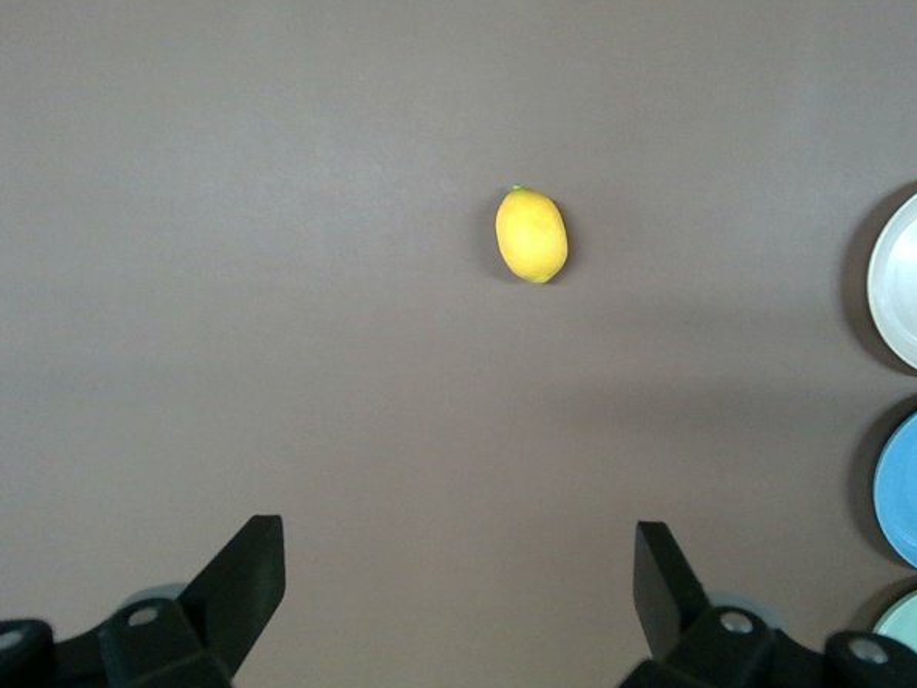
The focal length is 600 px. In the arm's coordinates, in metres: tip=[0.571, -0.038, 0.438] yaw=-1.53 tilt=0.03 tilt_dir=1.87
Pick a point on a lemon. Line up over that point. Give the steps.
Lemon: pixel (532, 239)
Spot straight below the gripper: (502, 344)
Error right in the image ≈ 0.029 m
Error up in the image ≈ 0.101 m
Image right, in the arm's axes = (cos(yaw), sin(yaw)) = (cos(-1.53), sin(-1.53)) = (0.041, -0.999)
Image up, in the arm's axes = (-sin(yaw), cos(yaw)) = (0.999, 0.041)
Move = error right × image right + error up × image up = 0.029 × (0.041, -0.999) + 0.101 × (0.999, 0.041) = (0.102, -0.025) m
Goal = tip + move = (0.571, -0.038) + (0.102, -0.025) = (0.673, -0.063) m
Distance to move = √(0.102² + (-0.025)²) = 0.105 m
Lined up already (within 0.02 m)? 0.105 ≥ 0.02, so no
